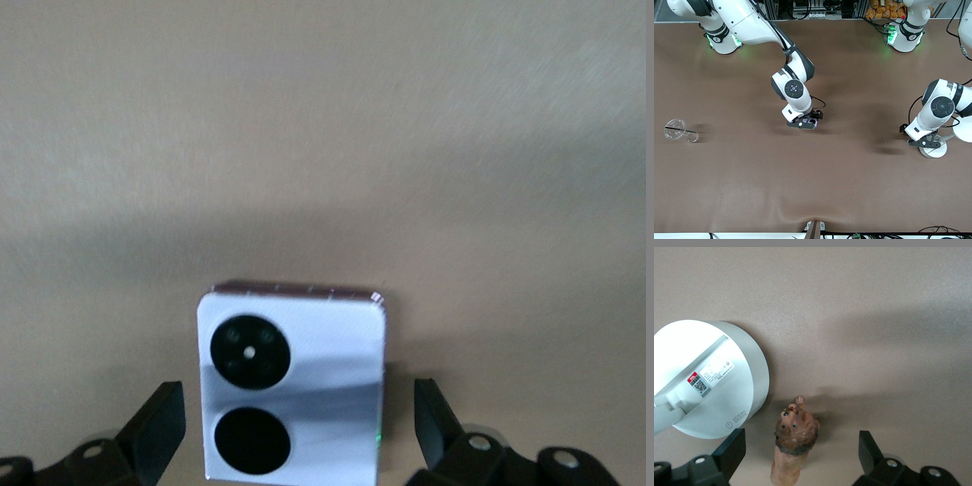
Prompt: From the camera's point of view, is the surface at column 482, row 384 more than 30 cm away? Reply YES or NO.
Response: NO

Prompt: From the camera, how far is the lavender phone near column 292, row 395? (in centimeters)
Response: 15.5

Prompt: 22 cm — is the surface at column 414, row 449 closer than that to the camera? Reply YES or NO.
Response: YES

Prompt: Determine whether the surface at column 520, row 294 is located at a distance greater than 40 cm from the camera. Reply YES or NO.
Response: NO

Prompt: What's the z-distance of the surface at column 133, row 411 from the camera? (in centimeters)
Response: 18.2

